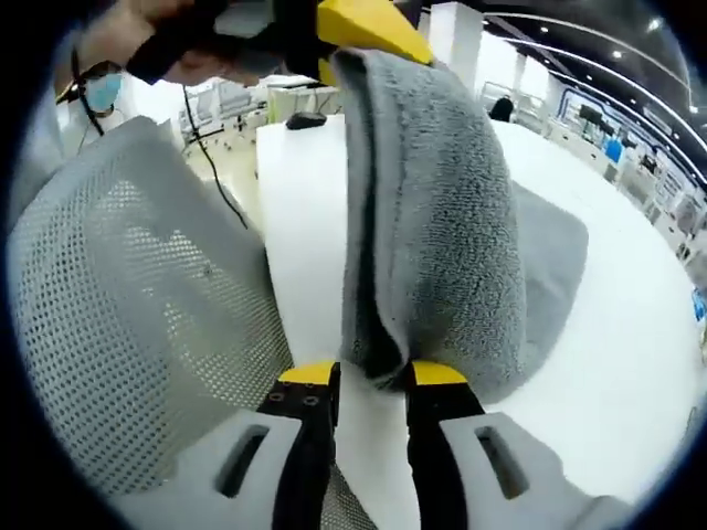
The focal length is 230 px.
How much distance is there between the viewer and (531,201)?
0.900ft

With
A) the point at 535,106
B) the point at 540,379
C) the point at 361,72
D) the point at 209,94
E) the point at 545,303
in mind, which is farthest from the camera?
the point at 209,94

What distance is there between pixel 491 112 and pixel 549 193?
2.649m

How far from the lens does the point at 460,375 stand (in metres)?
0.087

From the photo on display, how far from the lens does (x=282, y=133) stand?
17.95 inches

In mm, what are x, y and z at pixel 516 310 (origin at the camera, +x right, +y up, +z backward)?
(69, -24, -88)

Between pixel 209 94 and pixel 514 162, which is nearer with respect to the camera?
pixel 514 162

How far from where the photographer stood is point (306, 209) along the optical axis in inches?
9.74

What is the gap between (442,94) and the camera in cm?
6.2

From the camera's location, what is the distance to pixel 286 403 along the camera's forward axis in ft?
0.225

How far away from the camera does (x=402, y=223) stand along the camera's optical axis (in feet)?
0.243

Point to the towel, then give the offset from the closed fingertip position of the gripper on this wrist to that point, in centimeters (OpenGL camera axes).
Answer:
[431, 210], offset (1.1, 7.1, 5.3)

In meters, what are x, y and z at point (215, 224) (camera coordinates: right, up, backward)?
(-0.119, 0.027, -0.158)

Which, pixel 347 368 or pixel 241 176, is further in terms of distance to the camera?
pixel 241 176

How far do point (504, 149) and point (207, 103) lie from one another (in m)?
4.107

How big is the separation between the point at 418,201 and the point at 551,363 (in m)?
0.170

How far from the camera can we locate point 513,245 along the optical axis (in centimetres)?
7.8

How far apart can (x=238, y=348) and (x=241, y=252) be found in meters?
0.084

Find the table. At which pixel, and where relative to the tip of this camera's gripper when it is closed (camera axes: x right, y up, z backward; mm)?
[304,221], offset (-73, 93, -105)
